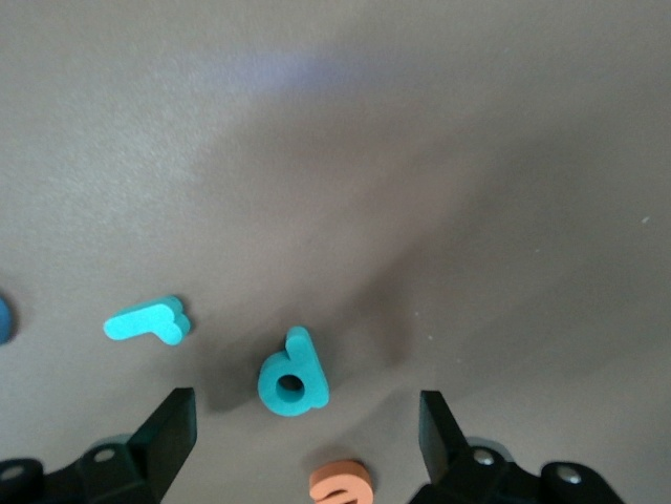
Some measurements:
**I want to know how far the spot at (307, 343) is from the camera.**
14.4 cm

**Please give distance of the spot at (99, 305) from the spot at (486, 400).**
15.3 cm

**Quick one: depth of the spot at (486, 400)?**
16.4 cm

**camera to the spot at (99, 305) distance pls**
14.5 cm

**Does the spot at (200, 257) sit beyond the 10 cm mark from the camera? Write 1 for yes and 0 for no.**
1

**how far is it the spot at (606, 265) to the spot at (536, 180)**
4.4 cm

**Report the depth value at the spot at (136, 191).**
13.5 cm

